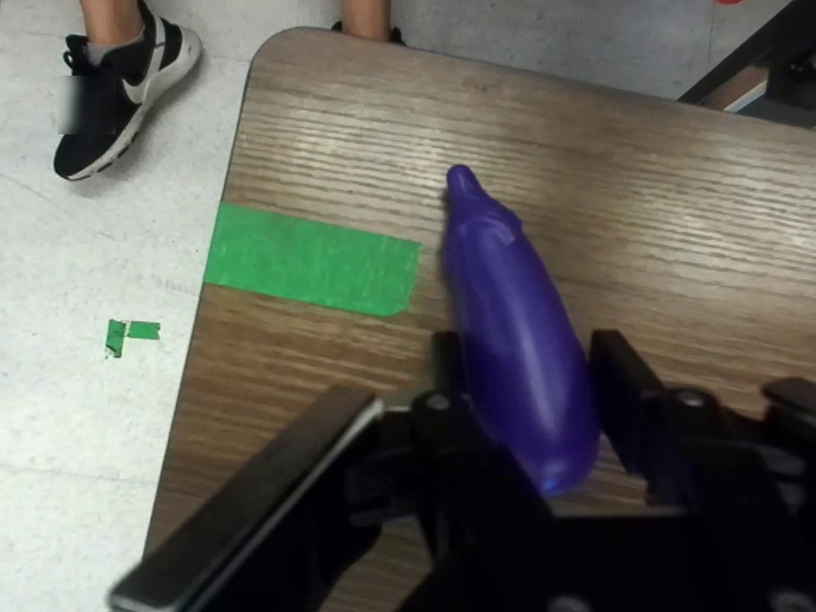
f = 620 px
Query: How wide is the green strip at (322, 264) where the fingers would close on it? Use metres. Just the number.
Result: 0.025
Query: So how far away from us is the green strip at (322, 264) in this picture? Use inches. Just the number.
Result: 7.5
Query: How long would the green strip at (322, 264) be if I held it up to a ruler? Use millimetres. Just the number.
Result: 63
